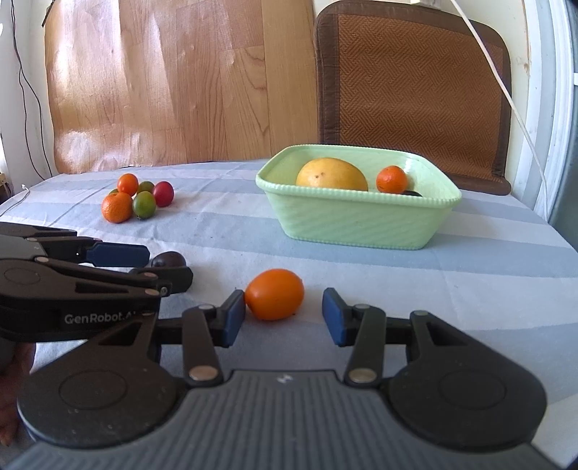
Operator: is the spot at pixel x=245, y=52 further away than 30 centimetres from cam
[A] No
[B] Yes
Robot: B
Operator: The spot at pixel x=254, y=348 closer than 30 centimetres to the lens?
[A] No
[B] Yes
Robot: B
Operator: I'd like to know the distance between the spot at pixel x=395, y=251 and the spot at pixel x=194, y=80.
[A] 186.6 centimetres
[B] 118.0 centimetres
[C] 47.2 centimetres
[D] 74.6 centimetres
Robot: C
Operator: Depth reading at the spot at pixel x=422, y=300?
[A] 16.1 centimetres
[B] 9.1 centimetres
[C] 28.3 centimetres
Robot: A
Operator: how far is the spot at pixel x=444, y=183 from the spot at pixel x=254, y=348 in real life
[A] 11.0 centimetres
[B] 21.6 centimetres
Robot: B
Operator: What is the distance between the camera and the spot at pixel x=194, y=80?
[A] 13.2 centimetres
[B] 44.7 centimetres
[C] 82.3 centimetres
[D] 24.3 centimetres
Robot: B
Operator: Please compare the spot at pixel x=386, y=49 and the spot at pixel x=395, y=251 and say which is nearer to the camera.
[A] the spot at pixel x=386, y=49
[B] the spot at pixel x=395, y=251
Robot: B
